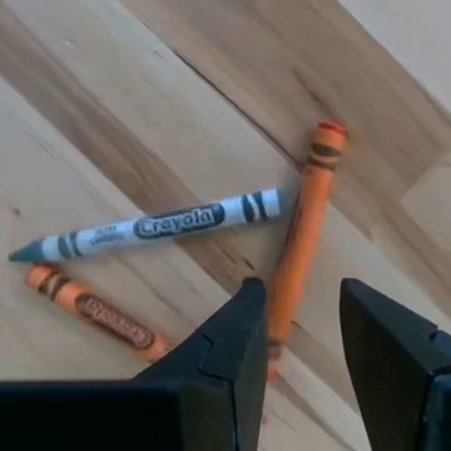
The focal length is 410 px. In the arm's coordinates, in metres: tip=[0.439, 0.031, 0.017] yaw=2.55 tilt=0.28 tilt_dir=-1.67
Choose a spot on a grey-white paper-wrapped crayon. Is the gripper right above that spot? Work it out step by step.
Grey-white paper-wrapped crayon: at (157, 226)
Where the gripper would land: (312, 278)
Gap right in the picture ≈ -0.047 m
Gap up in the picture ≈ 0.016 m
Picture right, in the arm's axes = (cos(yaw), sin(yaw)) = (cos(2.55), sin(2.55)) = (-0.830, 0.558)
Picture up, in the arm's axes = (-sin(yaw), cos(yaw)) = (-0.558, -0.830)
Move = gap right * picture right + gap up * picture up = -0.047 * (-0.830, 0.558) + 0.016 * (-0.558, -0.830) = (0.030, -0.040) m
New position = tip + move = (0.439, 0.031) + (0.030, -0.040) = (0.469, -0.009) m
Distance to move = sqrt(0.030^2 + (-0.040)^2) = 0.050 m
Lined up (within 0.02 m)? 0.050 >= 0.02, so no
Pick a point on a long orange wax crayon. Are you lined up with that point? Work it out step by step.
Long orange wax crayon: at (303, 226)
Where the gripper would land: (312, 278)
Gap right in the picture ≈ -0.003 m
Gap up in the picture ≈ 0.016 m
Picture right, in the arm's axes = (cos(yaw), sin(yaw)) = (cos(2.55), sin(2.55)) = (-0.830, 0.558)
Picture up, in the arm's axes = (-sin(yaw), cos(yaw)) = (-0.558, -0.830)
Move = gap right * picture right + gap up * picture up = -0.003 * (-0.830, 0.558) + 0.016 * (-0.558, -0.830) = (-0.006, -0.015) m
New position = tip + move = (0.439, 0.031) + (-0.006, -0.015) = (0.433, 0.016) m
Distance to move = sqrt((-0.006)^2 + (-0.015)^2) = 0.016 m
Lined up (within 0.02 m)? 0.016 < 0.02, so yes
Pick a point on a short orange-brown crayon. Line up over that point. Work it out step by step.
Short orange-brown crayon: at (94, 308)
Where the gripper would land: (312, 278)
Gap right in the picture ≈ -0.070 m
Gap up in the picture ≈ -0.011 m
Picture right, in the arm's axes = (cos(yaw), sin(yaw)) = (cos(2.55), sin(2.55)) = (-0.830, 0.558)
Picture up, in the arm's axes = (-sin(yaw), cos(yaw)) = (-0.558, -0.830)
Move = gap right * picture right + gap up * picture up = -0.070 * (-0.830, 0.558) + (-0.011) * (-0.558, -0.830) = (0.064, -0.030) m
New position = tip + move = (0.439, 0.031) + (0.064, -0.030) = (0.503, 0.001) m
Distance to move = sqrt(0.064^2 + (-0.030)^2) = 0.071 m
Lined up already (within 0.02 m)? 0.071 >= 0.02, so no
